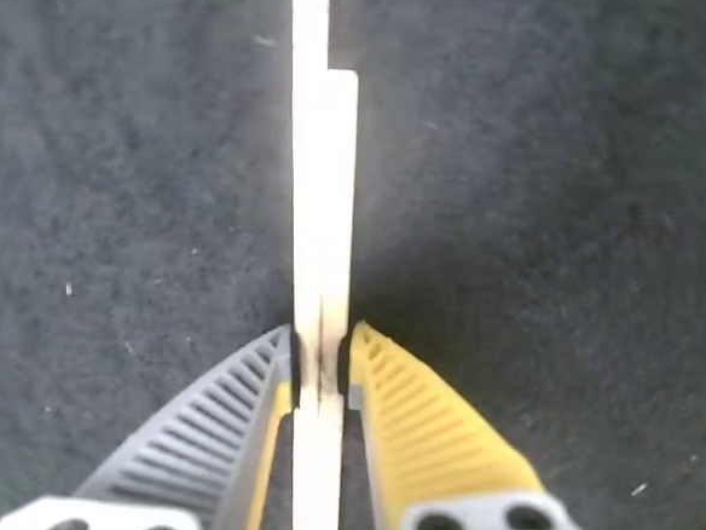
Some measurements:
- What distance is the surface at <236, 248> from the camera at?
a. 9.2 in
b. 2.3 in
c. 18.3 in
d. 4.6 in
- d
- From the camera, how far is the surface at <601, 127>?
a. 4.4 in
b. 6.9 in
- a
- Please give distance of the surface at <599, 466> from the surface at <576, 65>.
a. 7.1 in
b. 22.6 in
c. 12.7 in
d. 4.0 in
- d
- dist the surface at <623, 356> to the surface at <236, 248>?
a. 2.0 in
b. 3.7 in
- b
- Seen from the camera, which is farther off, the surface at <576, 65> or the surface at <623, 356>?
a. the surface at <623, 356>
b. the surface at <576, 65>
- a
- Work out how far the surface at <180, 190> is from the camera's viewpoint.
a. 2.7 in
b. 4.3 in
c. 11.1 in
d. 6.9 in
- b
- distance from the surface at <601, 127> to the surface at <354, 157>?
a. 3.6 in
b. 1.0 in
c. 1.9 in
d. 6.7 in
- c
